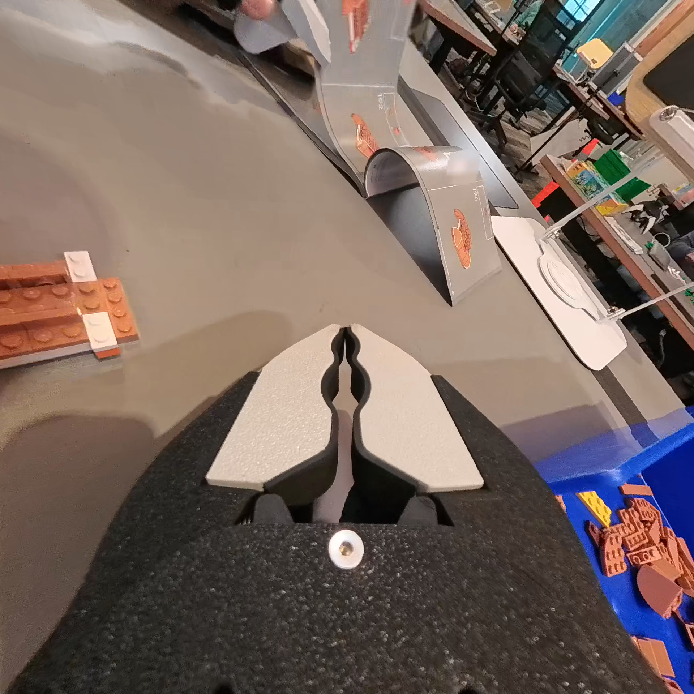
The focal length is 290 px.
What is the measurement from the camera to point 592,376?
0.325m

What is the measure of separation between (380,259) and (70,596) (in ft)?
0.819

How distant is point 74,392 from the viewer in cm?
12.0

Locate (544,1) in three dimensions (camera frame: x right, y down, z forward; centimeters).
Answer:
(176.4, -309.3, 260.5)

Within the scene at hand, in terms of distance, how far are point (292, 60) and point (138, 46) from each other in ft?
0.485

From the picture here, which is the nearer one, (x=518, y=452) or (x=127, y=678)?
(x=127, y=678)

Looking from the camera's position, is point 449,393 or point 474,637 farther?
point 449,393

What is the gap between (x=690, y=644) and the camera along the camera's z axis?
20.7 centimetres

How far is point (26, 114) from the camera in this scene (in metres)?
0.163

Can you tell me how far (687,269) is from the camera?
5.450ft

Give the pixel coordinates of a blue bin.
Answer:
[600, 462]

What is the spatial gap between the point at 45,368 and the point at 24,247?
63 mm

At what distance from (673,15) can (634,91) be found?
710.0 centimetres

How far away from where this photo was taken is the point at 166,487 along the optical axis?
0.204ft

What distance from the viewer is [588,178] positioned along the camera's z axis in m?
1.298

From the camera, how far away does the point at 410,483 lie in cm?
6.5

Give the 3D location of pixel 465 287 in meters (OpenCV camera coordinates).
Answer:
(0.114, -0.057, 0.280)

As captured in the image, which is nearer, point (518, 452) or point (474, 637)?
point (474, 637)
